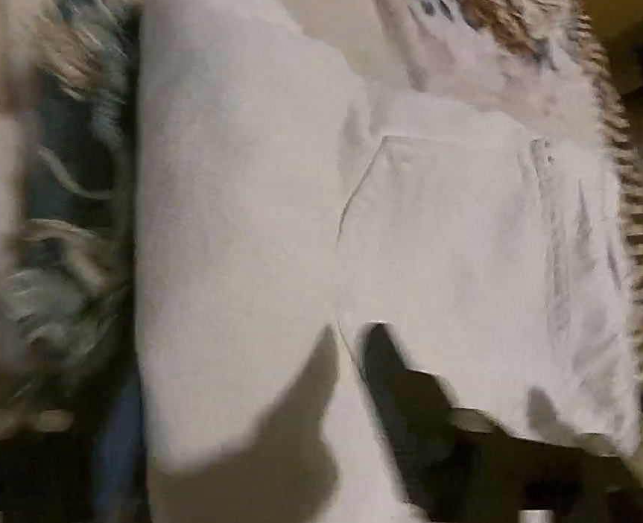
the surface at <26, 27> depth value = 15.9 cm
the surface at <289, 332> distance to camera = 10.7 cm
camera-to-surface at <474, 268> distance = 16.8 cm
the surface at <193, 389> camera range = 9.4 cm
